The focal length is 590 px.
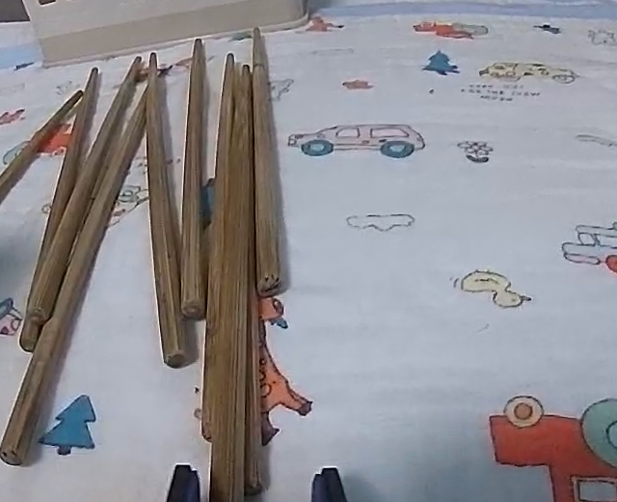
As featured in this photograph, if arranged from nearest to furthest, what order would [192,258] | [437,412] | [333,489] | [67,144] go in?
[333,489], [437,412], [192,258], [67,144]

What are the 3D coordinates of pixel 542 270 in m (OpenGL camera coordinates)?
(0.073, -0.004, -0.176)

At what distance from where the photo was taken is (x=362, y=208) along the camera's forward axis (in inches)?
8.22

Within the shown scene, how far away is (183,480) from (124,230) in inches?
4.88

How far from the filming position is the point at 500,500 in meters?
0.120

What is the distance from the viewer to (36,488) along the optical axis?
132mm

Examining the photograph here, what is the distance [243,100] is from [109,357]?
15.5cm

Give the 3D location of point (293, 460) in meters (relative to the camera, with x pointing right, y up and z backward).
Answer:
(-0.003, -0.049, -0.135)

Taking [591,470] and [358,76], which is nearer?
[591,470]

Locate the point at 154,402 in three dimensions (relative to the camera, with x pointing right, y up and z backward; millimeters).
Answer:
(-41, -40, -152)

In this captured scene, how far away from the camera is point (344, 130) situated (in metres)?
0.254

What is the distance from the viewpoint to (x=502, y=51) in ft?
1.027

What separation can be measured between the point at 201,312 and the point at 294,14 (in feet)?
0.870

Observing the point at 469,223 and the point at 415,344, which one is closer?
the point at 415,344

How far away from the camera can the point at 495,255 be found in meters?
0.183

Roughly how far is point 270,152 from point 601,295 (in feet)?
0.452

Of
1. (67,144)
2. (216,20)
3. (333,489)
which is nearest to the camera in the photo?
(333,489)

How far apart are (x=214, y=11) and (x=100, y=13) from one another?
0.077 meters

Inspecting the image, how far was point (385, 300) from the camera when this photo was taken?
0.568ft

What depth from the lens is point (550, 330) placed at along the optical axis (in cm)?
15.7

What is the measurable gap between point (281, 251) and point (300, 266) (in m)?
0.010

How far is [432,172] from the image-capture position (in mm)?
223

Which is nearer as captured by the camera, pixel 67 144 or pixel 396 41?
pixel 67 144
